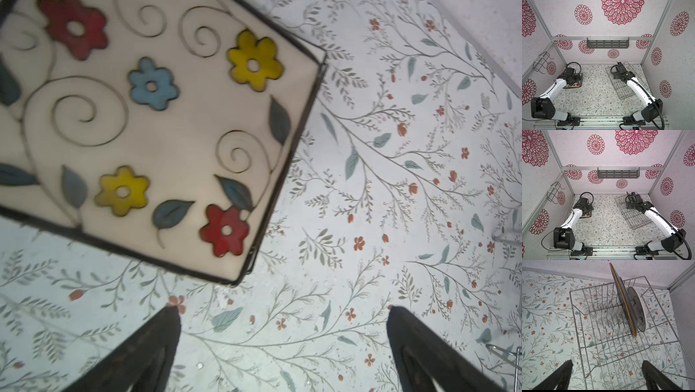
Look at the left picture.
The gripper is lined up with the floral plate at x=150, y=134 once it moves 0.104 metres left and 0.047 metres up.
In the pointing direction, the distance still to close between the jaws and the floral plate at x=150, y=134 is 0.118 metres.
